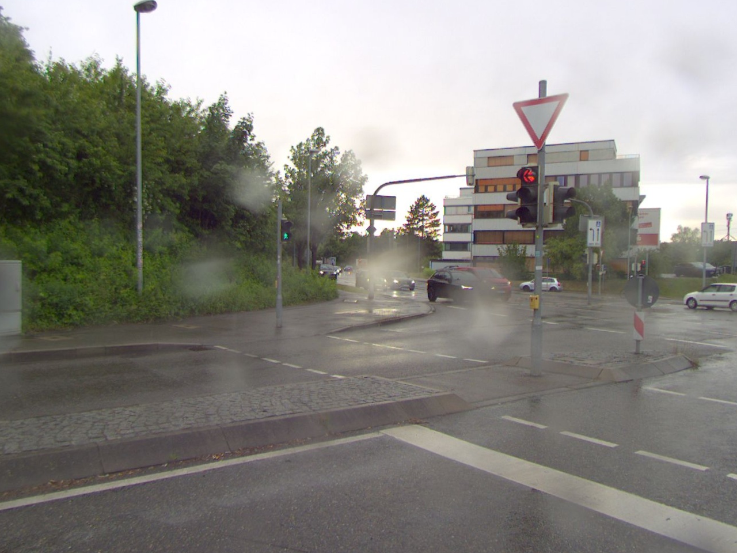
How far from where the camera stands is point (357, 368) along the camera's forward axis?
28.4 feet

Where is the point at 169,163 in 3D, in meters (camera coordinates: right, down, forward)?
(-7.59, -4.12, 21.08)

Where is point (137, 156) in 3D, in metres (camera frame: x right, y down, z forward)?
(-7.53, -3.76, 17.94)

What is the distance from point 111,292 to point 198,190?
8639mm

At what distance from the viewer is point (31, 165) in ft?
44.6

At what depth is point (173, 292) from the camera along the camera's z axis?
1560 cm

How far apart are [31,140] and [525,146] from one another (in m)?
12.0

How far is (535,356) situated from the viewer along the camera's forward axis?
9.48 m

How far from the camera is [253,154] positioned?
946 inches

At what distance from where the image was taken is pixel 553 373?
854cm

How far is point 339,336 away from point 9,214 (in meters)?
10.2

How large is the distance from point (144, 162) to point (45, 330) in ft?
24.8

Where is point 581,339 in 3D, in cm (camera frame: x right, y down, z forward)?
(396, 114, 1099)

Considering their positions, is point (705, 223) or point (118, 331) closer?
point (118, 331)

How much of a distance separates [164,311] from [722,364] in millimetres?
12663

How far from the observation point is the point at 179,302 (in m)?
16.0

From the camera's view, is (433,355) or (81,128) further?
(81,128)

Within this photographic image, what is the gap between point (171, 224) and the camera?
2085 cm

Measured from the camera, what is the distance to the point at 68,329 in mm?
12182

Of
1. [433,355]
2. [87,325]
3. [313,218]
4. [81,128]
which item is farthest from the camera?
[313,218]

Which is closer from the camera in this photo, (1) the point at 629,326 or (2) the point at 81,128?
(1) the point at 629,326

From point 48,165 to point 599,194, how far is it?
188 feet

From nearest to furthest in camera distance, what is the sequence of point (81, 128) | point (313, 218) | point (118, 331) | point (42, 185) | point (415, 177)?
point (118, 331), point (42, 185), point (81, 128), point (415, 177), point (313, 218)
